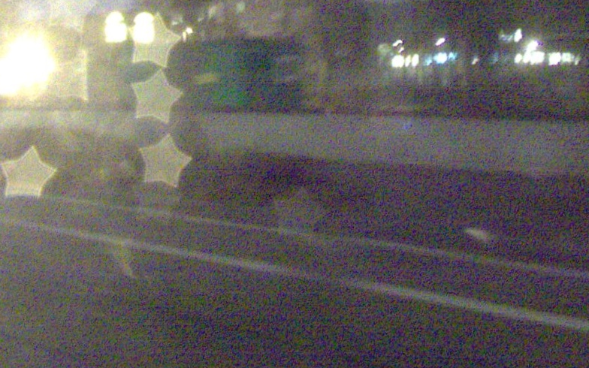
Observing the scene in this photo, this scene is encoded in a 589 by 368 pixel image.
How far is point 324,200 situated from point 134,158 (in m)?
3.78

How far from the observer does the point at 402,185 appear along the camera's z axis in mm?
11673

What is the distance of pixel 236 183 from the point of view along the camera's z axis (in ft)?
34.3

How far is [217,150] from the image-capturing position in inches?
472

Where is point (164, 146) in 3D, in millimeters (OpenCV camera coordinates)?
(-3006, -837, 17129)

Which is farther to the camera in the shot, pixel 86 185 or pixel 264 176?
pixel 86 185

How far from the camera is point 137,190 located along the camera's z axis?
1118cm

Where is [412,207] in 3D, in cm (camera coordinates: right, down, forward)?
(141, 26, 964)

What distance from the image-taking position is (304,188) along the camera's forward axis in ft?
33.5

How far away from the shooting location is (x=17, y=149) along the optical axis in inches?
521

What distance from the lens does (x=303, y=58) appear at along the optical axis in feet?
69.7

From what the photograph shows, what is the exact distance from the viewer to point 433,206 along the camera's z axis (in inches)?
379

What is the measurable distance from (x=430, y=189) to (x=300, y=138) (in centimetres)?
416

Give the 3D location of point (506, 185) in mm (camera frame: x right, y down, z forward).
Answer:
(3018, -21, 11473)

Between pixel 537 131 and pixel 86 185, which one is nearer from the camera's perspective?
pixel 86 185

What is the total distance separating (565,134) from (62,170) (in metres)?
8.09

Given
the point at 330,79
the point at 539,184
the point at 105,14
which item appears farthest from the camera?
the point at 105,14

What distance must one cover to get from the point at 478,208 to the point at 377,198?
4.09ft

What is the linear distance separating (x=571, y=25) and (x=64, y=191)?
11.7 metres

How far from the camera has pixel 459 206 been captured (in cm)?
967

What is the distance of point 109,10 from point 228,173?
963 centimetres

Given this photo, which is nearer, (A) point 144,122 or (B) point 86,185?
(B) point 86,185

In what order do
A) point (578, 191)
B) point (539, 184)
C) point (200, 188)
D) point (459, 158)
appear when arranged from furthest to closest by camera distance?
point (459, 158)
point (539, 184)
point (578, 191)
point (200, 188)
